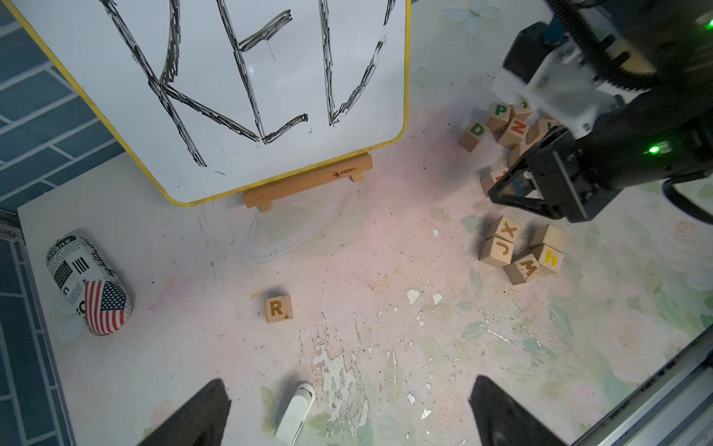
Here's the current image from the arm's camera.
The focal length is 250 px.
farthest of the printed can and the white clip = the printed can
the printed can estimated length = 15.9cm
